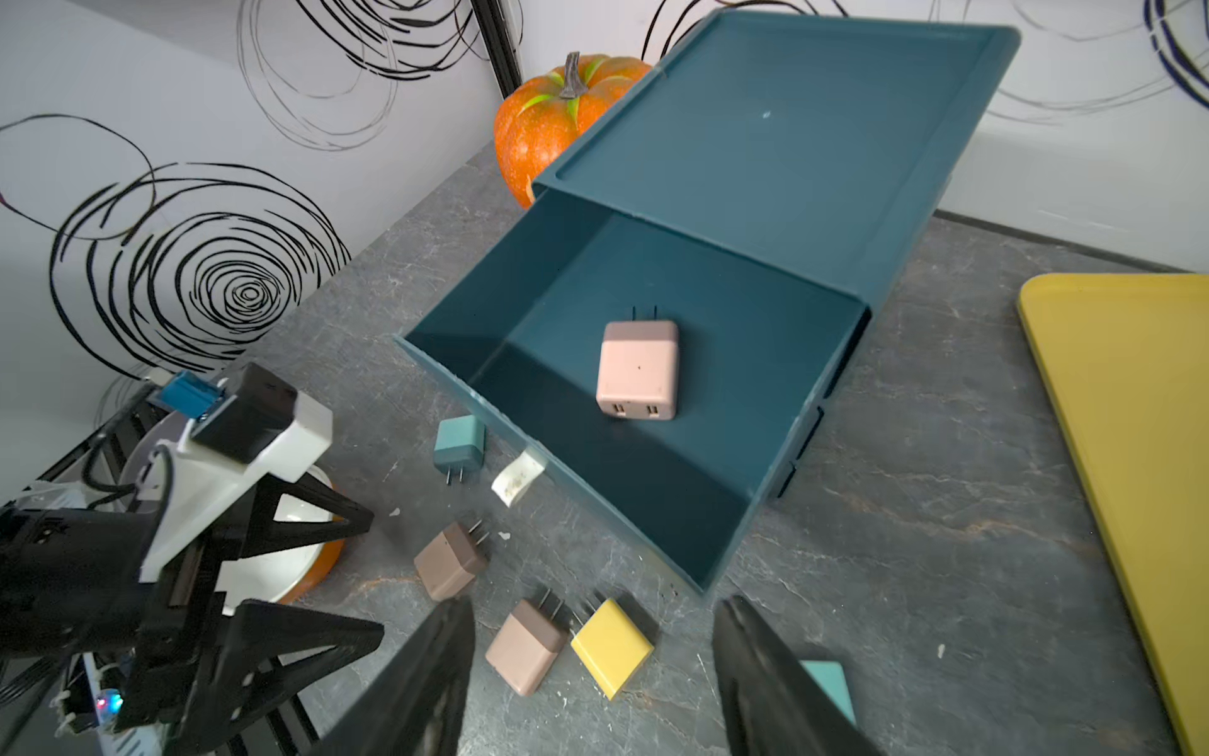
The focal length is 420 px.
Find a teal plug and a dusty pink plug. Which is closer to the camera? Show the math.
Teal plug: pixel (459, 434), depth ≈ 40.6 cm
Dusty pink plug: pixel (640, 350), depth ≈ 22.3 cm
Depths: 22.3 < 40.6
Answer: dusty pink plug
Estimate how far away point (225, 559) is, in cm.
21.8
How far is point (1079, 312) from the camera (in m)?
0.366
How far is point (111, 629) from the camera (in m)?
0.182
